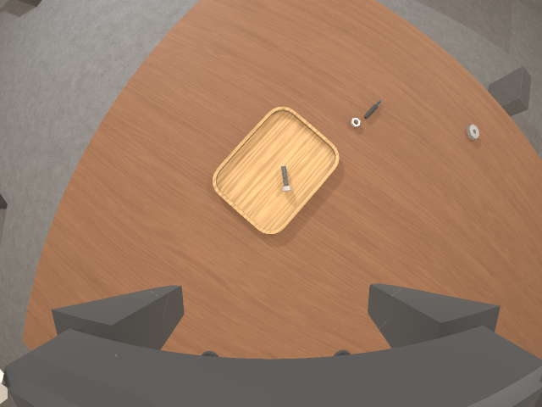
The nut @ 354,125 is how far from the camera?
0.370 m

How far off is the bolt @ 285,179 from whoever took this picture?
0.362 m

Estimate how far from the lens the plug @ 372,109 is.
0.371 m

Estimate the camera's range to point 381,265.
0.376 m

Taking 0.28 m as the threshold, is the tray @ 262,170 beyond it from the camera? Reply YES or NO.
YES

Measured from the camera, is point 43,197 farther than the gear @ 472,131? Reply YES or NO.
YES

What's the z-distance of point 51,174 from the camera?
1.143 m

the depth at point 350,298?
0.374 m

